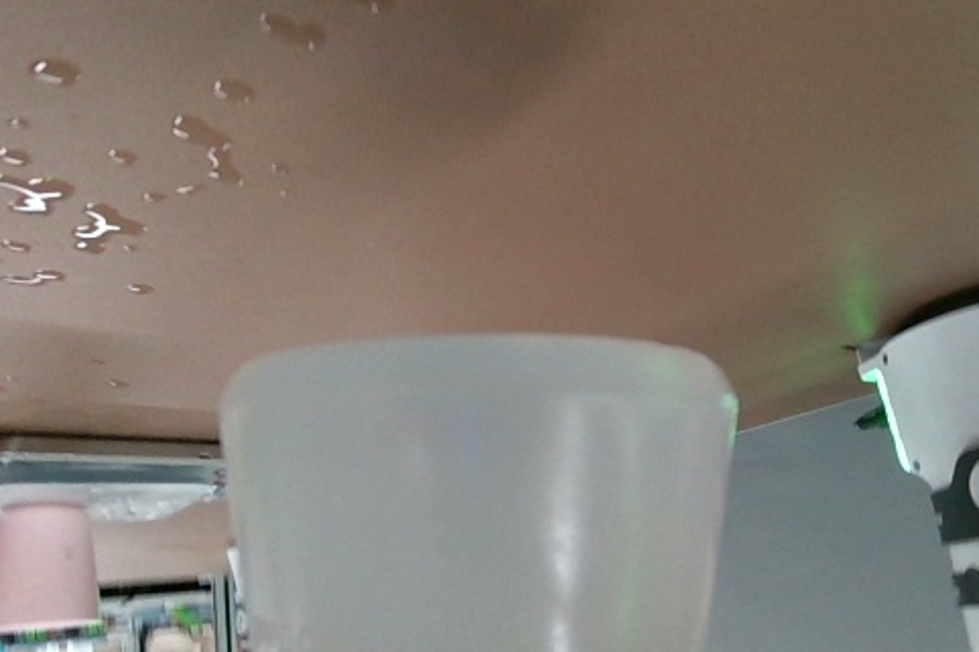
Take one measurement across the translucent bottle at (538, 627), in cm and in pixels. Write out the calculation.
Real size ≈ 6.9 cm
Opposite edges: (248, 627), (705, 627)
Size in pixels = 705 - 248 = 457 px
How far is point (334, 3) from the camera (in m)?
0.198
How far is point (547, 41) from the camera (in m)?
0.222
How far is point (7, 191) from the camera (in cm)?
25.8
